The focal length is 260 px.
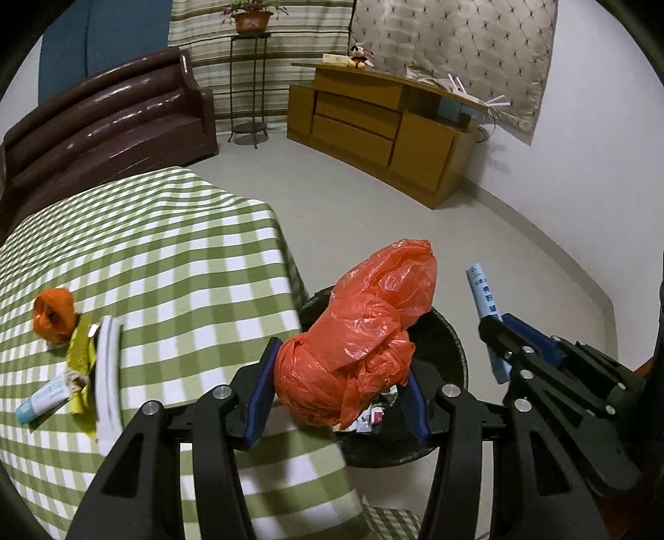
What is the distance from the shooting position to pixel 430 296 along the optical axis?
0.120m

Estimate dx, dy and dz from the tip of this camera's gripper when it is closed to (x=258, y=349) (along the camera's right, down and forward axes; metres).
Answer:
(-0.044, 0.005, 0.006)

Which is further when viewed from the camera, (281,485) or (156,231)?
(156,231)

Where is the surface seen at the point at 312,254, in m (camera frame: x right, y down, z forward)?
(-0.094, -0.101, 1.006)

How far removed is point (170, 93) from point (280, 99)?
92.6 cm

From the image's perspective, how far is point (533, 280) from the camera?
1.108 m

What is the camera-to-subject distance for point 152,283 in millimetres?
159

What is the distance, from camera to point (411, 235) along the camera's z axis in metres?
1.163

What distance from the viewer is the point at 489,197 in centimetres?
147.9

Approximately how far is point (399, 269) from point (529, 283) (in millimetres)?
1393

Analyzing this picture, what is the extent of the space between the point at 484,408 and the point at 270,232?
0.193 meters

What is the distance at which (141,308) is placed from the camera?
0.146 metres

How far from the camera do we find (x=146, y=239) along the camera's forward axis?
7.38 inches

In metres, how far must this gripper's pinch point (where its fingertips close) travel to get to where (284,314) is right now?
0.043

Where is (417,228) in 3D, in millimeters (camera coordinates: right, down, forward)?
(405, -259, 1212)

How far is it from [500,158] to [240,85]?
193.5 centimetres

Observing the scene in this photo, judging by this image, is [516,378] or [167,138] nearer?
[516,378]

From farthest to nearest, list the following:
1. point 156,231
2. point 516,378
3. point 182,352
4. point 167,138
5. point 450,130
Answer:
point 167,138 → point 450,130 → point 156,231 → point 182,352 → point 516,378

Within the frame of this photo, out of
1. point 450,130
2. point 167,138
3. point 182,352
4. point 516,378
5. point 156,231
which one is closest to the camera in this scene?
point 516,378

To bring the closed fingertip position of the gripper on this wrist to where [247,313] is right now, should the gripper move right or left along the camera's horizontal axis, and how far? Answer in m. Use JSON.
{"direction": "left", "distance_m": 0.055}

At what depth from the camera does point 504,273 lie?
3.595ft

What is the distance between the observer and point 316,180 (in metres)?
1.395

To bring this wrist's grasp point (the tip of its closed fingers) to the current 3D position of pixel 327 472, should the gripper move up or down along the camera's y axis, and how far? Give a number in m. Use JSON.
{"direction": "down", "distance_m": 0.059}

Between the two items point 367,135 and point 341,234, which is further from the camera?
point 367,135

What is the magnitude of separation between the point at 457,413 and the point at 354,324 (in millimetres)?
52

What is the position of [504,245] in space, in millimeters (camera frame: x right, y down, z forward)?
(986, -202, 1253)

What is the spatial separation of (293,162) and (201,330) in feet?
5.288
